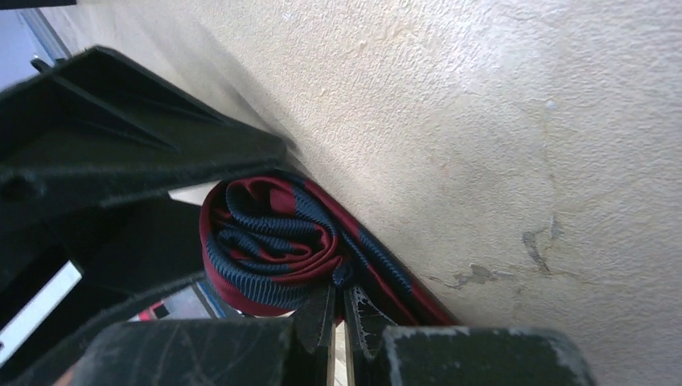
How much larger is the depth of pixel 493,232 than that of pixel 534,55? 0.024 metres.
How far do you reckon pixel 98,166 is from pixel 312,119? 0.070 metres.
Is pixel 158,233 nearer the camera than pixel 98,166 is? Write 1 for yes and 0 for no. 0
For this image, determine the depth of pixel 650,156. 0.061 metres.
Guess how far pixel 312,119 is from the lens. 0.128 metres.
